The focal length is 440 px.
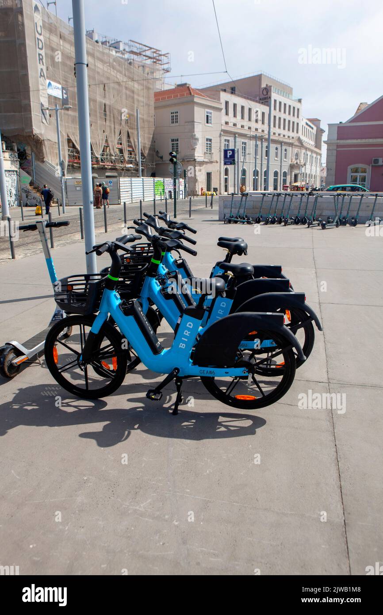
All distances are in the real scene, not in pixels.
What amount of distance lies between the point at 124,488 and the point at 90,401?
1106 mm

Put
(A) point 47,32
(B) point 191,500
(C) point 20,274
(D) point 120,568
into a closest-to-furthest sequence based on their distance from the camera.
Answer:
(D) point 120,568 < (B) point 191,500 < (C) point 20,274 < (A) point 47,32

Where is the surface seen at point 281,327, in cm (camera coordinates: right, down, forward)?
(61, 13, 301)

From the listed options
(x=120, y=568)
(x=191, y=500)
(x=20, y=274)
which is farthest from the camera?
(x=20, y=274)

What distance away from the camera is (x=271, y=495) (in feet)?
7.92

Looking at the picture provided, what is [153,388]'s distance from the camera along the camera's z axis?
343cm

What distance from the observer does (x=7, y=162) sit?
89.2 ft

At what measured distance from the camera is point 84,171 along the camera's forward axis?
5359 mm

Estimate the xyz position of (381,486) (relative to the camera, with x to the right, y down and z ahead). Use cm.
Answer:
(107, 101, 247)

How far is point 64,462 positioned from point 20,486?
0.95 feet

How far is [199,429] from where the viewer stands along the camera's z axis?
10.00 ft

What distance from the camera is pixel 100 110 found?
38812mm

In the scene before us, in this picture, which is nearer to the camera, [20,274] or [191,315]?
[191,315]

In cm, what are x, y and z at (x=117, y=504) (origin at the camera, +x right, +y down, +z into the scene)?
(-40, 105, 236)

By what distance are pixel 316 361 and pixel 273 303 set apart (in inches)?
46.3

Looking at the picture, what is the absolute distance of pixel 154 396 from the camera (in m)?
3.15

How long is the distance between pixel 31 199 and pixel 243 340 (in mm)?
29607

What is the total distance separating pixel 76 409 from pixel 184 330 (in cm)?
105

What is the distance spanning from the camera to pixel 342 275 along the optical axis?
7.59 m

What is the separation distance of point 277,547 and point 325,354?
2.55 metres

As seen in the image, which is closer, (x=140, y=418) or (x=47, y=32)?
(x=140, y=418)

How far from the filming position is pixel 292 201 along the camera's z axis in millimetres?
16609

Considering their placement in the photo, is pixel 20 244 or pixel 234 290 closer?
pixel 234 290
